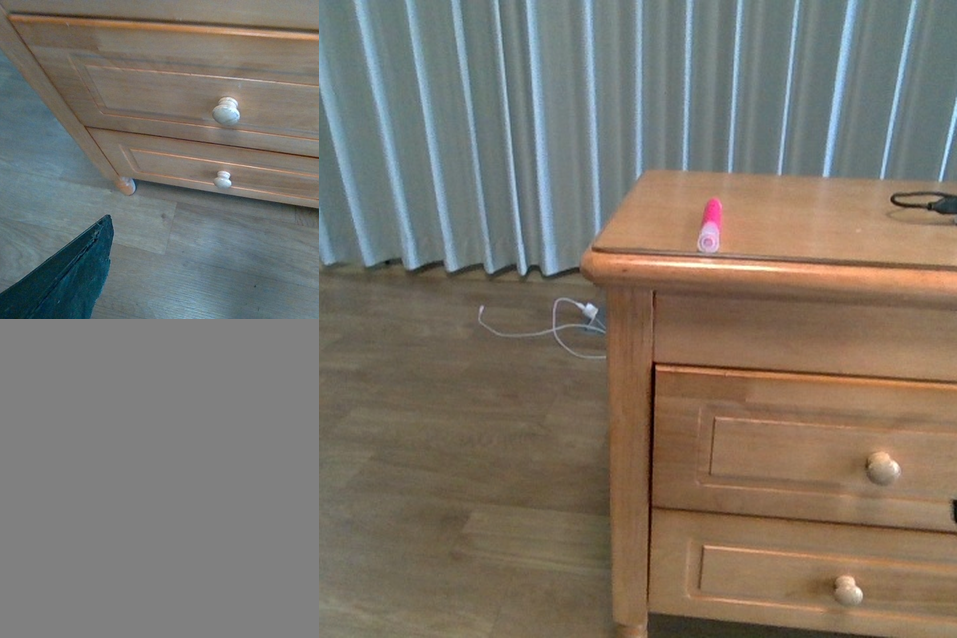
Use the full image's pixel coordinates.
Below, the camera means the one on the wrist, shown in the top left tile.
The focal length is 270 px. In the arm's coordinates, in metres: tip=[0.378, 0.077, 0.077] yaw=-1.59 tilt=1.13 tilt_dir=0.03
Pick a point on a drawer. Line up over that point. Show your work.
Drawer: at (181, 90)
Going straight down, the gripper lands at: (220, 315)
Error right in the image ≈ -0.028 m
Error up in the image ≈ 0.156 m
Image right, in the arm's axes = (cos(yaw), sin(yaw)) = (cos(-1.59), sin(-1.59)) = (-0.019, -1.000)
Image up, in the arm's axes = (-sin(yaw), cos(yaw)) = (1.000, -0.019)
Move = error right * image right + error up * image up = -0.028 * (-0.019, -1.000) + 0.156 * (1.000, -0.019) = (0.157, 0.025) m
New position = tip + move = (0.378, 0.077) + (0.157, 0.025) = (0.535, 0.102) m
Length of the move = sqrt(0.157^2 + 0.025^2) = 0.159 m
Lined up to begin with (within 0.02 m)? 0.159 >= 0.02, so no
